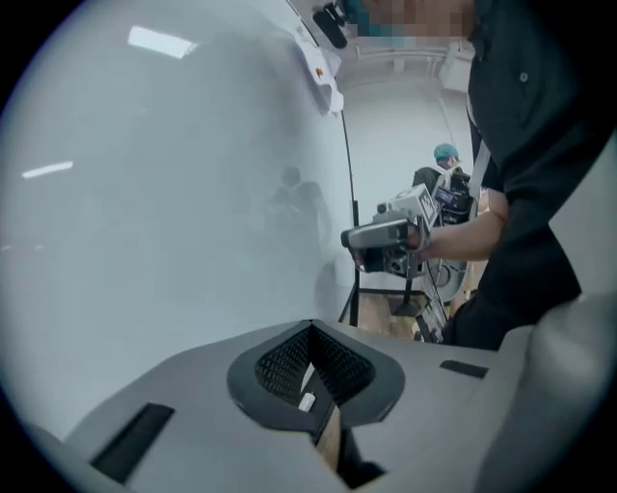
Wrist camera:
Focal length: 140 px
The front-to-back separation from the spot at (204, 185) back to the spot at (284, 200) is 0.072 meters.
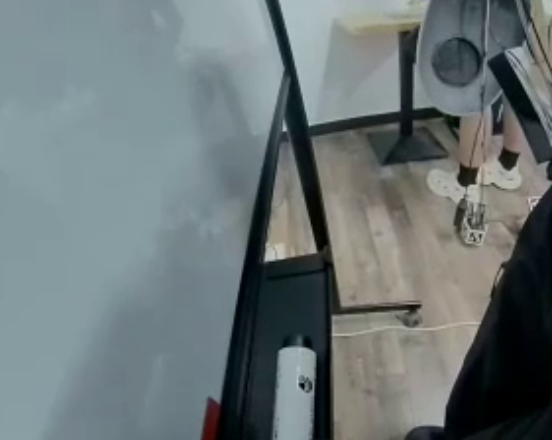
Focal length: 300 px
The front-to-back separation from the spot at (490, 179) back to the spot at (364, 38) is 0.283 meters.
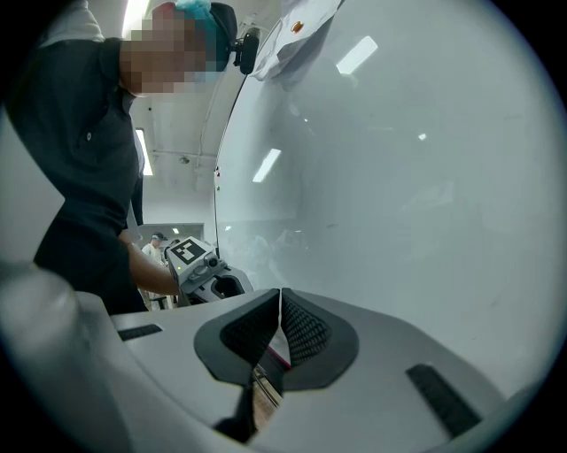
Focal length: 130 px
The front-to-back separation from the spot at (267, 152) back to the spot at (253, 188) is 0.057 meters.
